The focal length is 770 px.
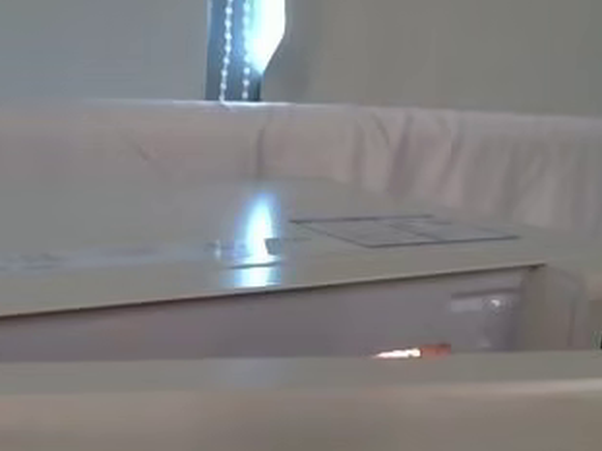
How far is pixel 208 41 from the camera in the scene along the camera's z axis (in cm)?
82.3

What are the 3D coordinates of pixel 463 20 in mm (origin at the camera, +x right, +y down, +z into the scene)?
(193, -246, 961)

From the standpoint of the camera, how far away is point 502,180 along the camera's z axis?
75.0cm

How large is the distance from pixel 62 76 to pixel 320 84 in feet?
0.956

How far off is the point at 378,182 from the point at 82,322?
0.468 metres

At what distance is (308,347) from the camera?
25.9 cm

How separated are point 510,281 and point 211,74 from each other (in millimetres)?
572

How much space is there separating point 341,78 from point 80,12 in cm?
30.6

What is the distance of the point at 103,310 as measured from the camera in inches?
8.62

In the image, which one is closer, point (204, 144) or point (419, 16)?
point (204, 144)

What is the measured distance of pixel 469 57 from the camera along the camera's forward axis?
97.6 centimetres

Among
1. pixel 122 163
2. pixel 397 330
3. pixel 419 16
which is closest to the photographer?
pixel 397 330

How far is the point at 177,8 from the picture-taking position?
797mm

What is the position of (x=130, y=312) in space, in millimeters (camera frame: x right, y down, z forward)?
(-50, 26, 222)

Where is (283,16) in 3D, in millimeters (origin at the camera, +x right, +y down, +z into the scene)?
(-21, -224, 837)

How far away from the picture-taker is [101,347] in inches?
8.63

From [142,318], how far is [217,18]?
64.6 centimetres

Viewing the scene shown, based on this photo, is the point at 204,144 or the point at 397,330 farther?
the point at 204,144

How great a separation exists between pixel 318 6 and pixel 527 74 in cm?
31.4

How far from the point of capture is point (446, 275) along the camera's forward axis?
0.297m

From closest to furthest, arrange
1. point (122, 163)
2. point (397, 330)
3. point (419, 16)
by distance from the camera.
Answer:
point (397, 330), point (122, 163), point (419, 16)

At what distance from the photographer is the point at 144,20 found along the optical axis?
0.782m
